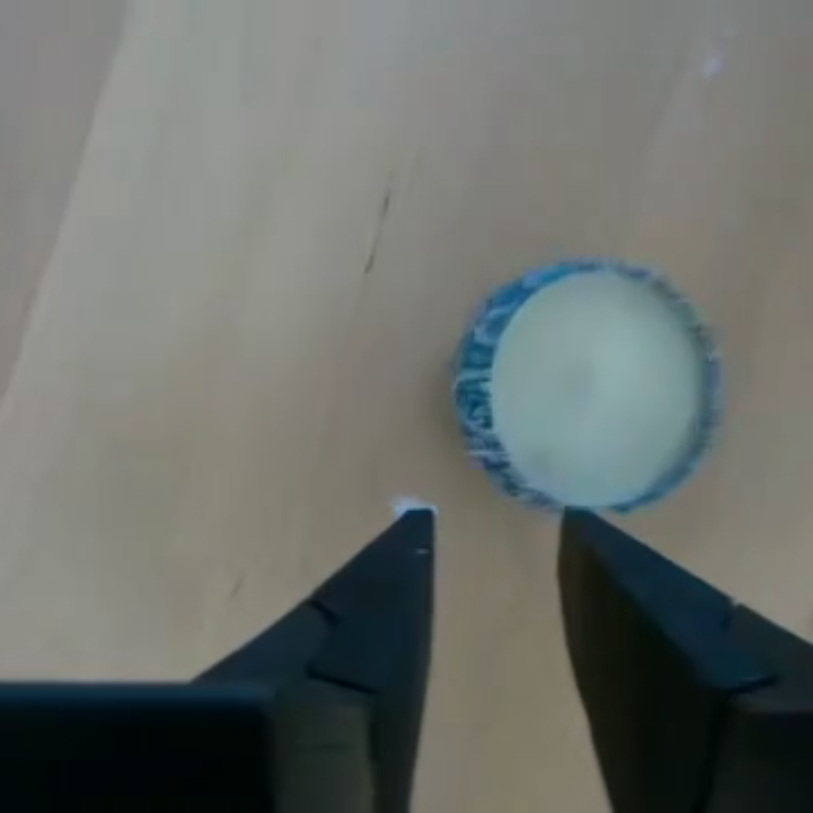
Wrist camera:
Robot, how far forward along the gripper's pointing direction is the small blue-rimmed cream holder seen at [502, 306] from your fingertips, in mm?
Close to 72 millimetres.

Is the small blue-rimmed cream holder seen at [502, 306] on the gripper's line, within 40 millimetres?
yes

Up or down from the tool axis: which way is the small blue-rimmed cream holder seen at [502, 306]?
Go up.

